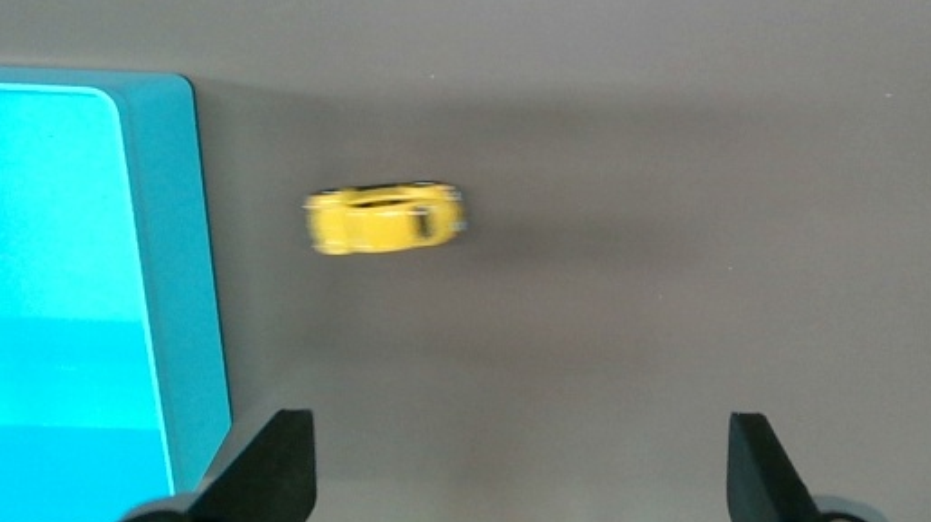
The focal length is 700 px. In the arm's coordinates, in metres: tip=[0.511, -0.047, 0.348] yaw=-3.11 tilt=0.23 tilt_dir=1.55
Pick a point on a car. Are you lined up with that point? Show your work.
Car: at (396, 217)
Going straight down, the gripper lands at: (559, 94)
Error right in the image ≈ -0.107 m
Error up in the image ≈ -0.066 m
Image right, in the arm's axes = (cos(yaw), sin(yaw)) = (cos(-3.11), sin(-3.11)) = (-1.000, -0.032)
Image up, in the arm's axes = (-sin(yaw), cos(yaw)) = (0.032, -1.000)
Move = error right × image right + error up × image up = -0.107 × (-1.000, -0.032) + (-0.066) × (0.032, -1.000) = (0.105, 0.069) m
Target = tip + move = (0.511, -0.047) + (0.105, 0.069) = (0.616, 0.022) m
Length of the move = √(0.105² + 0.069²) = 0.126 m
Lined up (within 0.02 m)? 0.126 ≥ 0.02, so no
